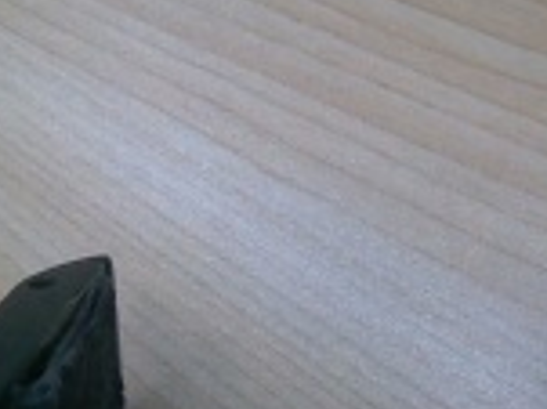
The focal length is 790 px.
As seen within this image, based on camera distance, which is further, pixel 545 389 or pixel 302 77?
pixel 302 77

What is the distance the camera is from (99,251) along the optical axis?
0.392 feet

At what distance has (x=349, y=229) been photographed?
0.119m

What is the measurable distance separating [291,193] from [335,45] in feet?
0.105

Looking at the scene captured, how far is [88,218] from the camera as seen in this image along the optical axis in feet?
0.401

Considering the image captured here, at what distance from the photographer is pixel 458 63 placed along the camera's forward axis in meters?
0.137

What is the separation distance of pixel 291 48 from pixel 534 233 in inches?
2.09

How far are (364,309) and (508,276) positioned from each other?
2.2cm

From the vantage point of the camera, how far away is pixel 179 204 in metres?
0.123

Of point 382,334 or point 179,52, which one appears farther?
point 179,52

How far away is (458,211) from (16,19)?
87mm

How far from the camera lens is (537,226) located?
118 mm

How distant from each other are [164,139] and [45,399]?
0.069 metres

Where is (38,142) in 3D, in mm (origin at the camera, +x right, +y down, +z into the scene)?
(-38, -10, 131)

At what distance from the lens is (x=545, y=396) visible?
0.339ft

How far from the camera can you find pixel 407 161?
12.6 centimetres

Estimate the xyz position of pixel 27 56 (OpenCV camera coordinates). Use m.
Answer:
(-0.043, -0.026, 0.142)

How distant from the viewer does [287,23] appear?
143 mm

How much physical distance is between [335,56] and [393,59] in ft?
0.033

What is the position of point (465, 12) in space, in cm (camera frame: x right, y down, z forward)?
(3.5, -3.5, 14.3)

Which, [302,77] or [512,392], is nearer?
[512,392]
